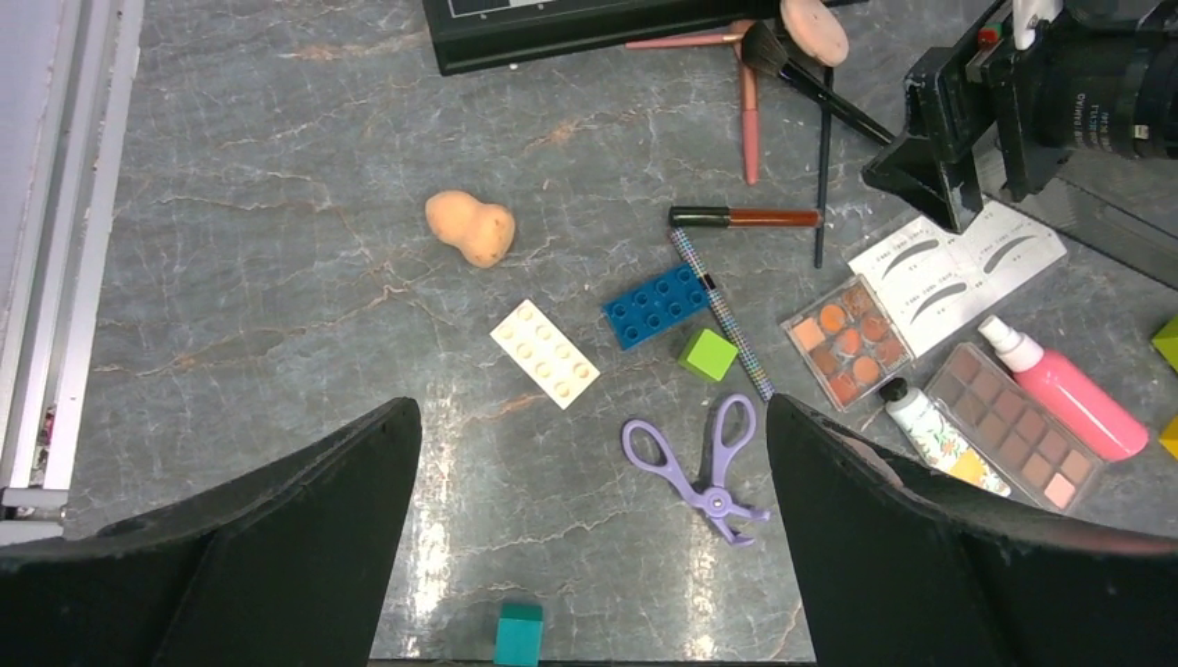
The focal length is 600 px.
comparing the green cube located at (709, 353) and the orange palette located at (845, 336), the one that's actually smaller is the green cube.
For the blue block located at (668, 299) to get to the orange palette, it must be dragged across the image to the right.
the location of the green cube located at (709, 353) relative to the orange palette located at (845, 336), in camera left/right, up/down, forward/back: 9.7 cm to the left, 1.0 cm down and 3.1 cm back
